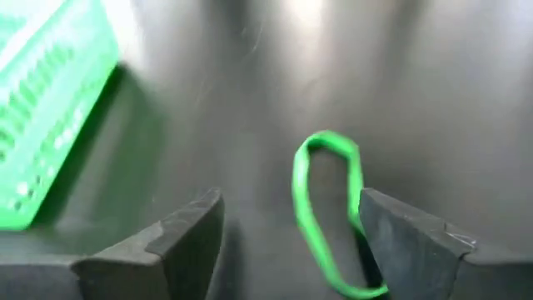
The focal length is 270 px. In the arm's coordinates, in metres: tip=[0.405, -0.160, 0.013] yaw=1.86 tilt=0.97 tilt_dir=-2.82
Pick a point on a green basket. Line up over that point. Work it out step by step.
Green basket: at (58, 44)
Spot straight below the gripper: (293, 207)
Gap right in the picture ~ -0.108 m
Gap up in the picture ~ 0.067 m
Picture right, in the arm's axes = (cos(yaw), sin(yaw)) = (cos(1.86), sin(1.86)) = (-0.285, 0.958)
Picture up, in the arm's axes = (-sin(yaw), cos(yaw)) = (-0.958, -0.285)
Move = gap right * picture right + gap up * picture up = -0.108 * (-0.285, 0.958) + 0.067 * (-0.958, -0.285) = (-0.033, -0.123) m
Target = tip + move = (0.405, -0.160) + (-0.033, -0.123) = (0.372, -0.283) m
Distance to move = sqrt((-0.033)**2 + (-0.123)**2) = 0.127 m
Lined up to begin with (within 0.02 m)? 0.127 >= 0.02, so no
